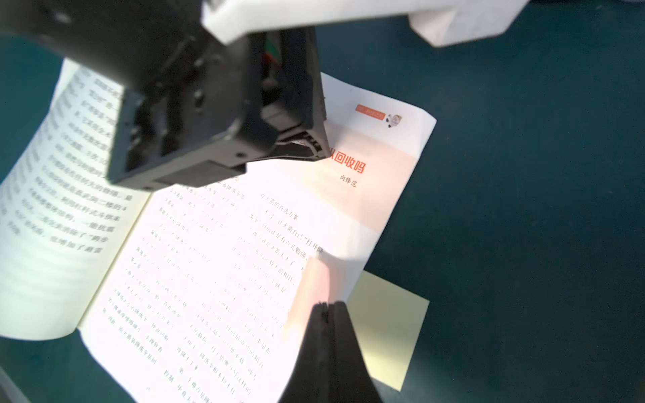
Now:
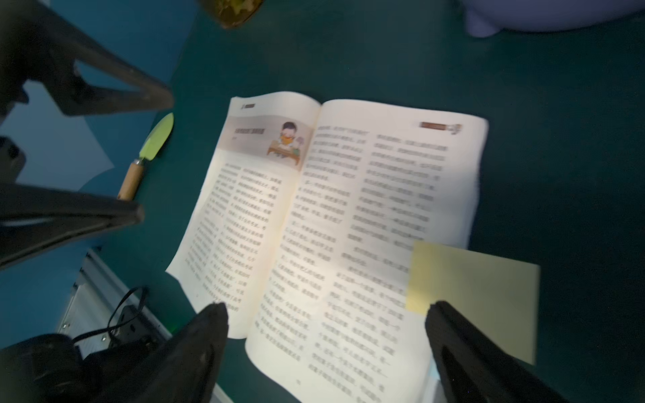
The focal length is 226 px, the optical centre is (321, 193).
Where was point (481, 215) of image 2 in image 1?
[392, 230]
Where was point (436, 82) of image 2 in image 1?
[385, 55]
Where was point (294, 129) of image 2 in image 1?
hidden
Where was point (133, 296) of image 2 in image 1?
out of view
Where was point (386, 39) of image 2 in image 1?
out of view
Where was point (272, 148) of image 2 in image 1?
hidden
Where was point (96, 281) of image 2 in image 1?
out of view
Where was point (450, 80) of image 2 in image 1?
[400, 57]
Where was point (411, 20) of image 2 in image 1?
out of view
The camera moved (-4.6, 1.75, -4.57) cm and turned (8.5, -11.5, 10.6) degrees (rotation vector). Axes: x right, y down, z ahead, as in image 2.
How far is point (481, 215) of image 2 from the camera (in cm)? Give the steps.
Same point in image 1: (392, 230)
Lens distortion: small
Without the rotation = (392, 230) rotated by (-8.5, 11.5, -10.6) degrees = (459, 250)
Parallax in y = 250 − 215 = 35 px
Pixels from centre = 250 − 193 = 57 px
Depth = (focal length × move down − pixels from centre × move ahead) ÷ parallax = (226 × 1.75 − 57 × (-4.57)) ÷ 35 = (395.5 − (-260.49)) ÷ 35 = 655.99 ÷ 35 = 18.7 cm
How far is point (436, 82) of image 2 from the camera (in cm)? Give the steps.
Same point in image 1: (385, 55)
Lens distortion: small, but non-square pixels can throw off triangulation
Estimated depth ≈ 23.0 cm
